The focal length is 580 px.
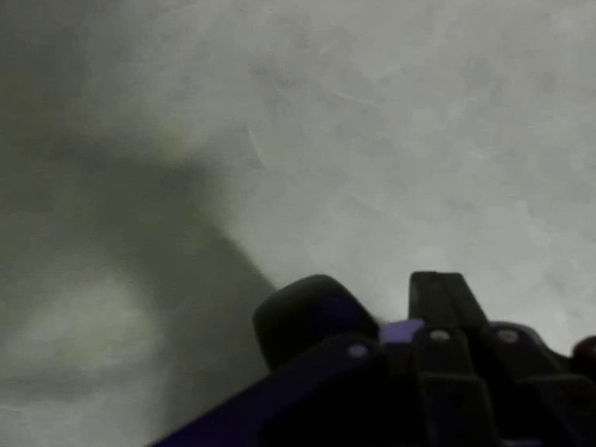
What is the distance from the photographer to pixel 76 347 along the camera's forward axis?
14.08 inches

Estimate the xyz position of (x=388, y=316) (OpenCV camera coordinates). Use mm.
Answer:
(58, 60, 369)

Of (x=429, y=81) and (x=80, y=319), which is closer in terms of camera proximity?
(x=80, y=319)

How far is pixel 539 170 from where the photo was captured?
383 millimetres

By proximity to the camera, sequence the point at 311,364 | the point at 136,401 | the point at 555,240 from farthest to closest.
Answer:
1. the point at 555,240
2. the point at 136,401
3. the point at 311,364

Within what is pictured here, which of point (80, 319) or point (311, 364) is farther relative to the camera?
point (80, 319)

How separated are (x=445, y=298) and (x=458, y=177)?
9.79 inches

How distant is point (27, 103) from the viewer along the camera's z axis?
369 millimetres

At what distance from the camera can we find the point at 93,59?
37.4 centimetres

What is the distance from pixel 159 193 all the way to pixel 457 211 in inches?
7.48

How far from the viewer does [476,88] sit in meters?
0.39

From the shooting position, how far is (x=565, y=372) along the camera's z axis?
104mm

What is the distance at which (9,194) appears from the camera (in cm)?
36.4

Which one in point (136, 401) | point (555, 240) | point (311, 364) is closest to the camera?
point (311, 364)

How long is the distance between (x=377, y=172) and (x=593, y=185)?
5.85 inches

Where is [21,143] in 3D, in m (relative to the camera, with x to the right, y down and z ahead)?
(-0.166, -0.048, 0.367)

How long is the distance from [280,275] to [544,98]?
8.39 inches

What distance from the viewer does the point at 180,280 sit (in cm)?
36.4

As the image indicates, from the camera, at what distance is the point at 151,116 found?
14.66 inches

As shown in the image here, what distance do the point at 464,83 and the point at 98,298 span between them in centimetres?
27.1

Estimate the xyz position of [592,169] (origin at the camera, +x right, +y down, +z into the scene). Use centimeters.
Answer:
(19.9, -3.7, 38.5)

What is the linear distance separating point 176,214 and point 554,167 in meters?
0.25
